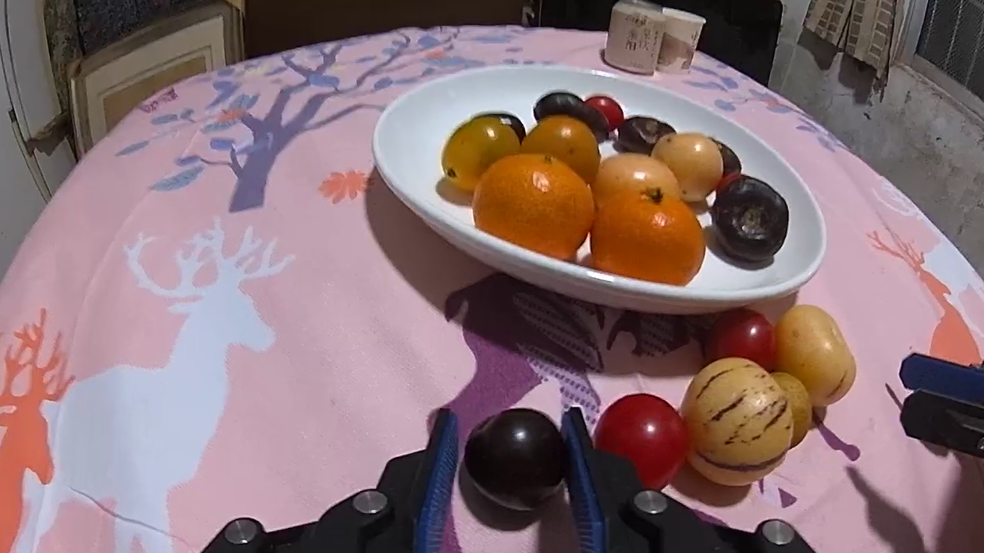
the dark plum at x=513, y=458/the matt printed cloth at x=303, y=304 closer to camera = the dark plum
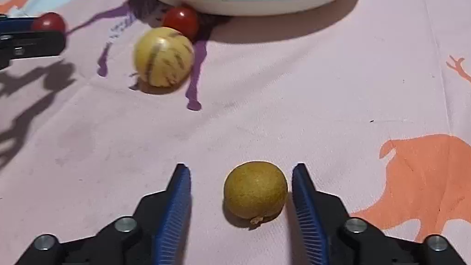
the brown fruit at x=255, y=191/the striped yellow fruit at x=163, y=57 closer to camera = the brown fruit
